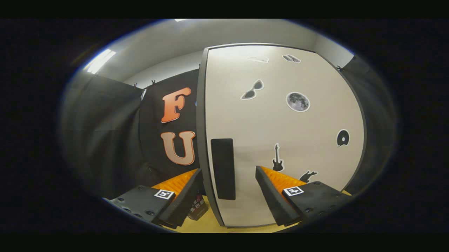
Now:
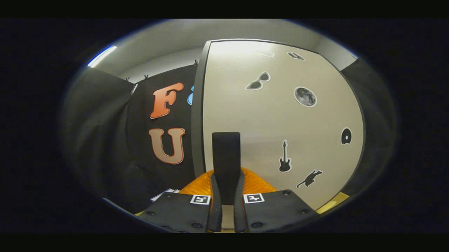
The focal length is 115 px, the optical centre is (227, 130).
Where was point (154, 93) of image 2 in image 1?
[163, 98]
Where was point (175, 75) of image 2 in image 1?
[181, 79]
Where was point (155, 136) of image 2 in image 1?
[167, 139]
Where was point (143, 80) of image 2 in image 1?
[151, 85]
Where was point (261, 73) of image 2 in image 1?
[255, 82]
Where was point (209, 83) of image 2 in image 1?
[209, 93]
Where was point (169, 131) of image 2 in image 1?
[181, 134]
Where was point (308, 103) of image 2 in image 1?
[301, 107]
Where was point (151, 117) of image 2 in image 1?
[162, 121]
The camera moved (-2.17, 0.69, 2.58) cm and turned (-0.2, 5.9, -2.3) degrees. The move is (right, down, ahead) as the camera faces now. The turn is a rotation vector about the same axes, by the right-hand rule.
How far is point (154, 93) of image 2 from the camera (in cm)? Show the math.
In image 1: (163, 98)
Lens distortion: too large to triangulate
Depth by eye ≈ 81.3 cm
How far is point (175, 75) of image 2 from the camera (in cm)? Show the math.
In image 1: (181, 79)
Lens distortion: too large to triangulate
Depth by eye ≈ 81.8 cm
